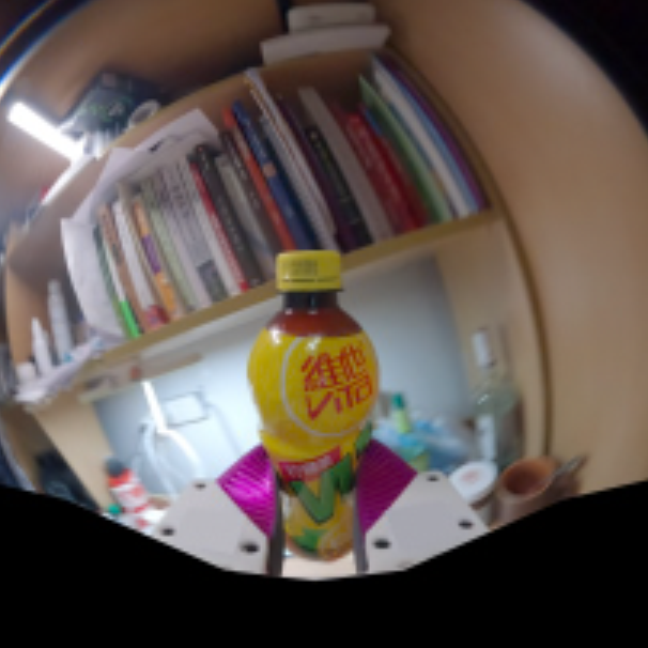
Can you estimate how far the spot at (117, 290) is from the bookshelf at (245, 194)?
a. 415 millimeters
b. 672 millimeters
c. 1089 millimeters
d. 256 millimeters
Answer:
d
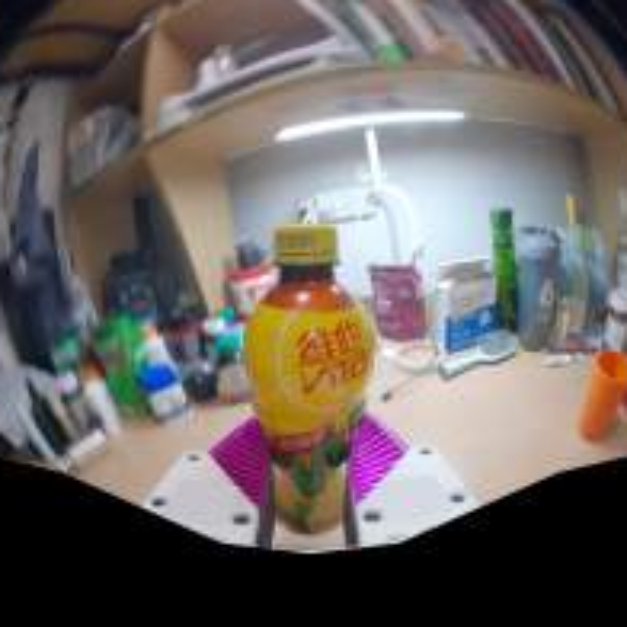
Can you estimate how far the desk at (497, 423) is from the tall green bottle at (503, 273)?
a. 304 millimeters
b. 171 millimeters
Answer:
a
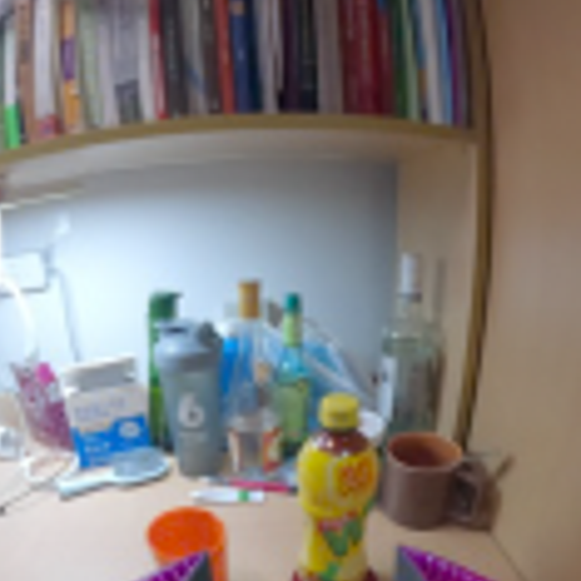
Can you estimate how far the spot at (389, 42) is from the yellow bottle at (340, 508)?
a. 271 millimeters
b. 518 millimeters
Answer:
b
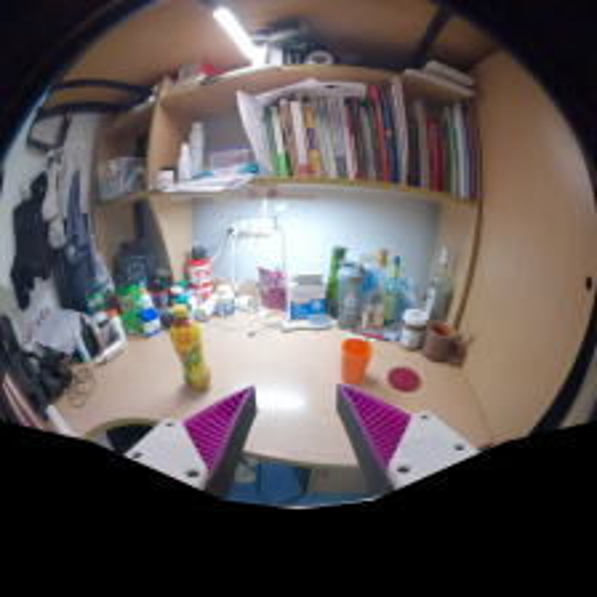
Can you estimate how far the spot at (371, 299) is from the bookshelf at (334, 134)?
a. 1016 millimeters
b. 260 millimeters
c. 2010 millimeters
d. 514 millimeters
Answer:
d
